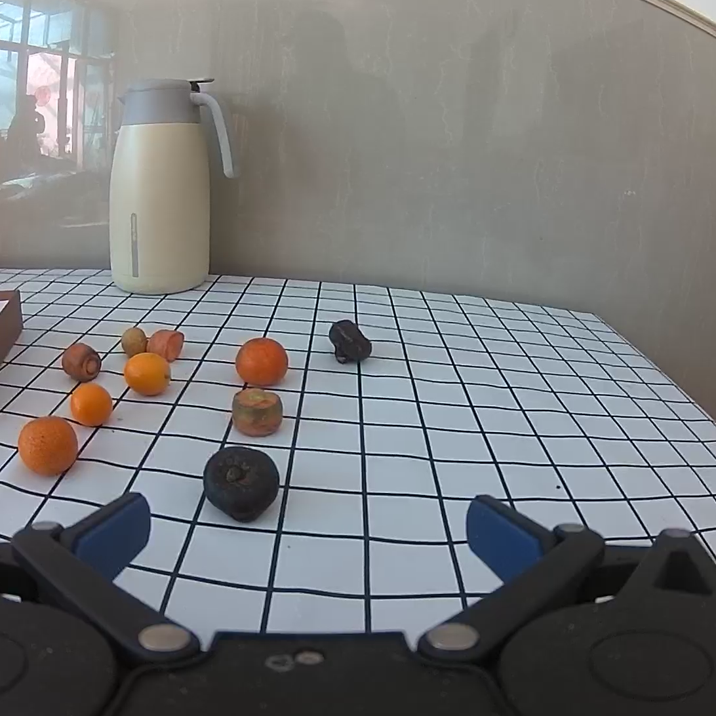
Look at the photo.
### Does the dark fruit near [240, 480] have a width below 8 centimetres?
yes

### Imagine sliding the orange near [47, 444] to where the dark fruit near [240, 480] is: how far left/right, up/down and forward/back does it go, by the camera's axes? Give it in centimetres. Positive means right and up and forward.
(12.1, -1.5, -0.4)

